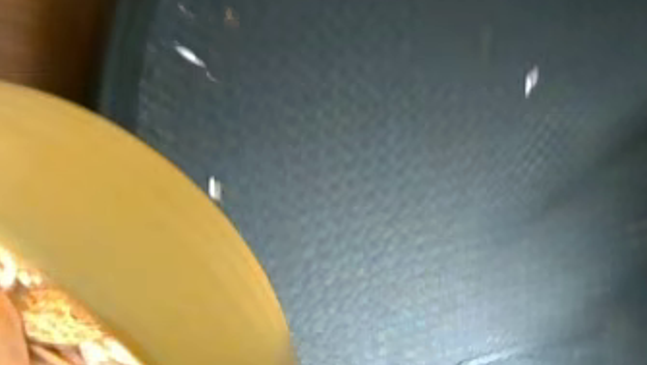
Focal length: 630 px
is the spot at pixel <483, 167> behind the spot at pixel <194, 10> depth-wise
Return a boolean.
true
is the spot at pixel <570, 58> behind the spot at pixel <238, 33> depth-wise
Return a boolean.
true
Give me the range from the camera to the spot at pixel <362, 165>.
231 mm
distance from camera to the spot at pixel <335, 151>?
225 mm
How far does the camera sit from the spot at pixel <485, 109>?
243 mm
